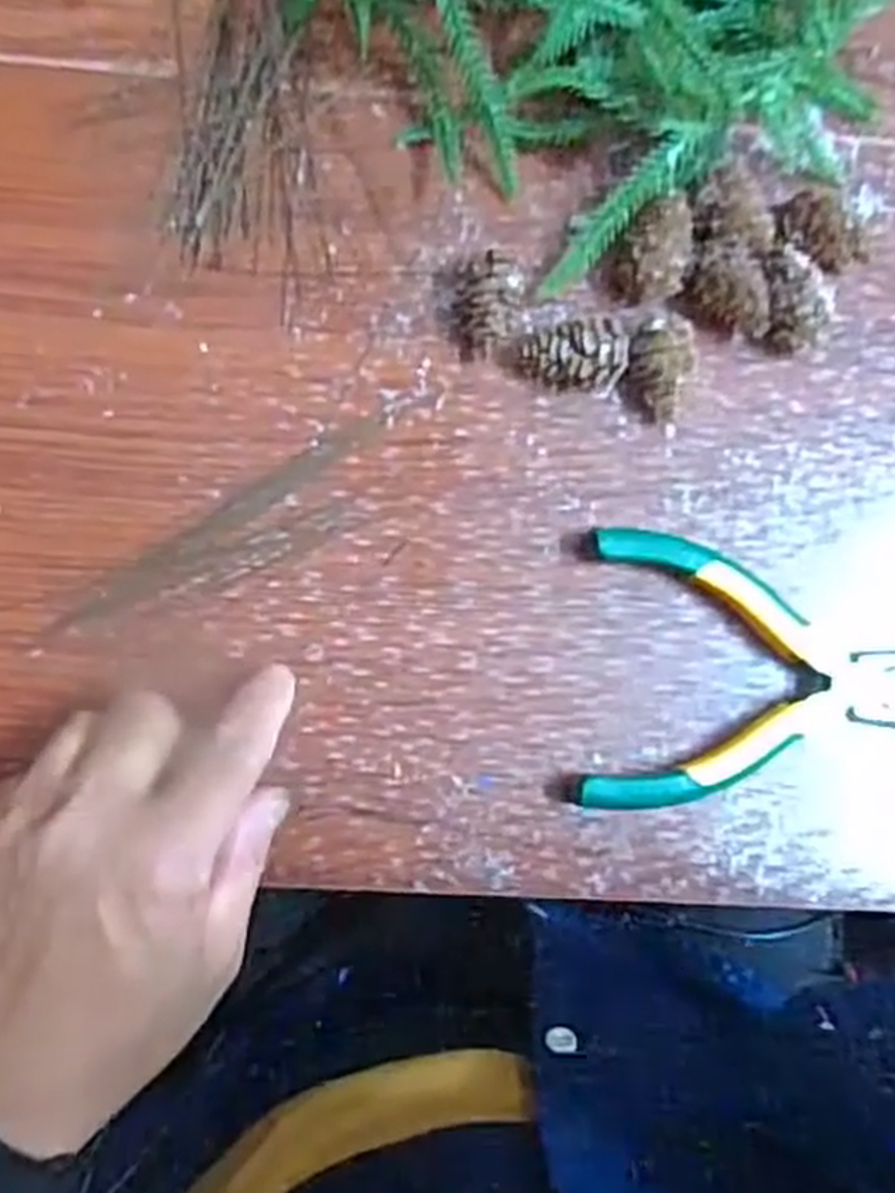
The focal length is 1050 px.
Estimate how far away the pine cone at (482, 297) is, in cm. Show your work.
Opposite edges: (488, 248), (488, 360)
Physical span ~ 4.0 cm
Span in the image = 360 - 248 = 112 px
Distance from the camera = focal length * physical span / span in the image = 1050 * 4.0 / 112 = 37.5 cm
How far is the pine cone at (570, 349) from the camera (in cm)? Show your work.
Opposite edges: (510, 354), (629, 354)
Physical span ~ 4.2 cm
Span in the image = 629 - 510 = 119 px
Distance from the camera = focal length * physical span / span in the image = 1050 * 4.2 / 119 = 37.1 cm
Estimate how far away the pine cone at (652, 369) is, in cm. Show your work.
Opposite edges: (670, 312), (646, 423)
Physical span ~ 4.0 cm
Span in the image = sqrt((670 - 646)**2 + (423 - 312)**2) = 114 px
Distance from the camera = focal length * physical span / span in the image = 1050 * 4.0 / 114 = 36.8 cm
